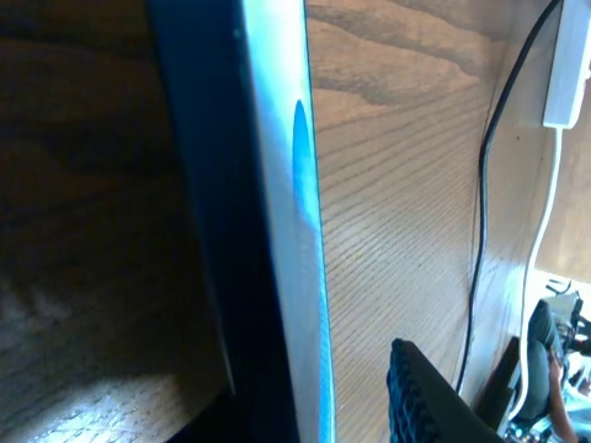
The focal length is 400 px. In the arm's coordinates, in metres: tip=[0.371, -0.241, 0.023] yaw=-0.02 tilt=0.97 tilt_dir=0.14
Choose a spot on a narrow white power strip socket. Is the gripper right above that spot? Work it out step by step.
Narrow white power strip socket: pixel (569, 55)
Going straight down, the gripper lands at: (242, 319)
Gap right in the picture: about 0.368 m
Gap up in the picture: about 0.093 m
Picture right, in the arm's axes = (cos(yaw), sin(yaw)) = (cos(-0.02), sin(-0.02)) = (1.000, -0.020)
Picture up, in the arm's axes = (-sin(yaw), cos(yaw)) = (0.020, 1.000)
Move = gap right * picture right + gap up * picture up = 0.368 * (1.000, -0.020) + 0.093 * (0.020, 1.000) = (0.370, 0.086) m
Goal = tip + move = (0.371, -0.241) + (0.370, 0.086) = (0.741, -0.155) m
Distance to move = sqrt(0.370^2 + 0.086^2) = 0.380 m
Lined up (within 0.02 m)? 0.380 >= 0.02, so no
